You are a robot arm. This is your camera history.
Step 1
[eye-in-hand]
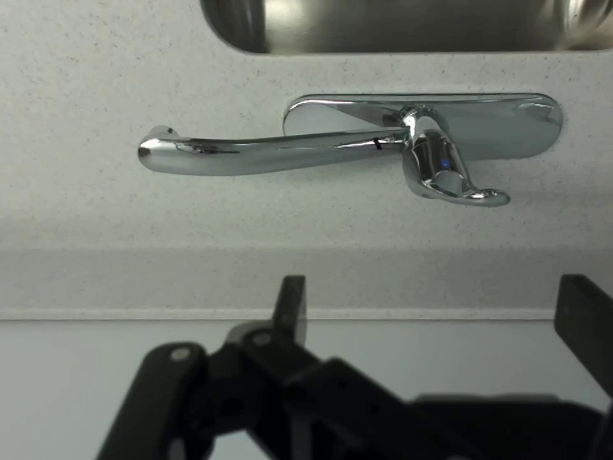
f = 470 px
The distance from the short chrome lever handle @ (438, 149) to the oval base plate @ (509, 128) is 10.7 centimeters.
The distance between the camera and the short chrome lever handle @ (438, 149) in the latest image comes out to 35.4 centimeters.
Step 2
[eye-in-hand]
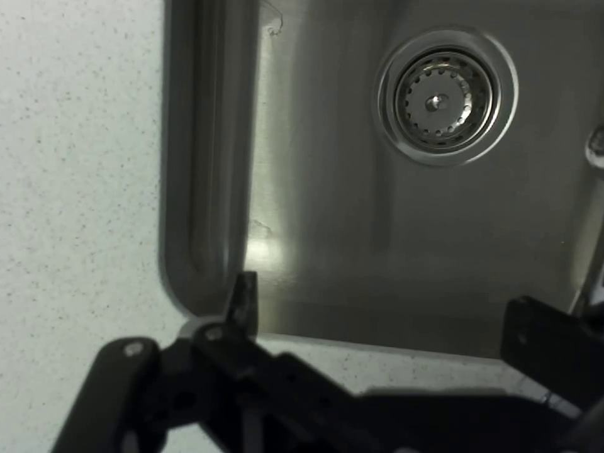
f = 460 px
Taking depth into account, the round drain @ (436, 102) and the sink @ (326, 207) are 13.1 centimeters apart.
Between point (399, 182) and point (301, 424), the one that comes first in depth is point (301, 424).
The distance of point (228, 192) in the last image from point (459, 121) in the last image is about 21.1 centimeters.
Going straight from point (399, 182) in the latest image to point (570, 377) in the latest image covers 32.9 centimeters.
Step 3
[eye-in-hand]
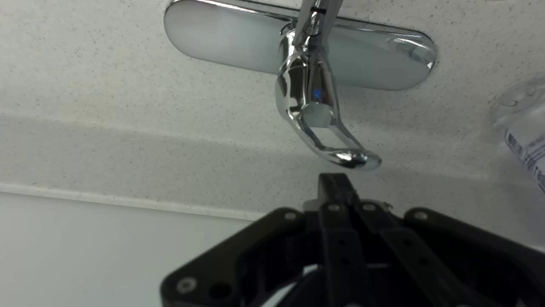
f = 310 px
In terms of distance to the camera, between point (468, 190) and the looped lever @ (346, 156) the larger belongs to point (468, 190).
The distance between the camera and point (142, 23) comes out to 28.9 centimeters.
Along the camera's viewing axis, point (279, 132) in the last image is 37.4 centimeters out.
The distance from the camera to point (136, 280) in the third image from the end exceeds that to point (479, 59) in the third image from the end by 9.2 centimeters.
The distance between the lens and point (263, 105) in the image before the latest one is 39.9 centimeters.
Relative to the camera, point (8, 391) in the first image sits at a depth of 40.3 centimeters.
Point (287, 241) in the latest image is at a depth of 11.5 centimeters.
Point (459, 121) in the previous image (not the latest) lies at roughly 40.6 centimeters from the camera.
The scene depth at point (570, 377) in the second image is 9.2 centimeters.
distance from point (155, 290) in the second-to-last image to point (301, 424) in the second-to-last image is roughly 21.7 centimeters
